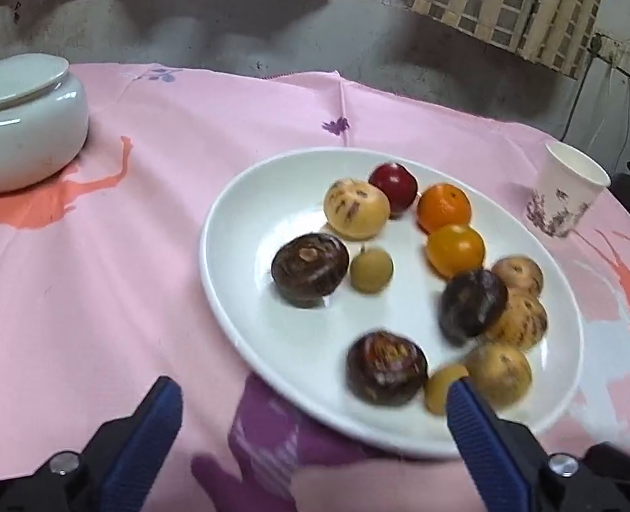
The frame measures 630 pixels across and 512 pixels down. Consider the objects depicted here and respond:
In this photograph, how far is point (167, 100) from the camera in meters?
0.386

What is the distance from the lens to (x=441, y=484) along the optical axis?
0.173 metres

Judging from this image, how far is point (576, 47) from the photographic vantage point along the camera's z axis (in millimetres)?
728

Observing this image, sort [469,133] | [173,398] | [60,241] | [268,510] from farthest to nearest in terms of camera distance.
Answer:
[469,133] > [60,241] > [268,510] > [173,398]

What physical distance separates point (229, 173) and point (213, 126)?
7.4 cm

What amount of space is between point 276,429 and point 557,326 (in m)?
0.201

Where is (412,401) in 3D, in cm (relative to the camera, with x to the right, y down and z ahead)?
(5.0, 7.5, 19.9)

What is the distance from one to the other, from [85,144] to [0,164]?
94 mm

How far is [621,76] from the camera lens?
0.890 meters

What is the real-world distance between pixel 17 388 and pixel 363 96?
1.585 feet

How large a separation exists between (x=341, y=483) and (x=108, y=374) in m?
0.123

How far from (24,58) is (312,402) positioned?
0.343m

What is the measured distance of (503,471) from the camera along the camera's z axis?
0.245 feet

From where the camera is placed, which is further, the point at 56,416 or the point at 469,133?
the point at 469,133

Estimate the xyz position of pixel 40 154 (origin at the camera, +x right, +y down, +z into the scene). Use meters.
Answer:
(-0.208, -0.079, 0.257)

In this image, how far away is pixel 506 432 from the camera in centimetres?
8.4

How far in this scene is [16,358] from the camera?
16.8 centimetres

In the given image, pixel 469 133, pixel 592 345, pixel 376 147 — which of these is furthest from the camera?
pixel 469 133

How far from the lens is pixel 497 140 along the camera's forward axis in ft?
1.614

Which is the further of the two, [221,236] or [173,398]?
[221,236]

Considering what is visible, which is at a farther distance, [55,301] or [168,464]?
[55,301]

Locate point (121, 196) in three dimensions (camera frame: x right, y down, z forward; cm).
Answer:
(-14.4, -4.5, 28.0)

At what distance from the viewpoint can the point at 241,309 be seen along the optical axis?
0.212 meters
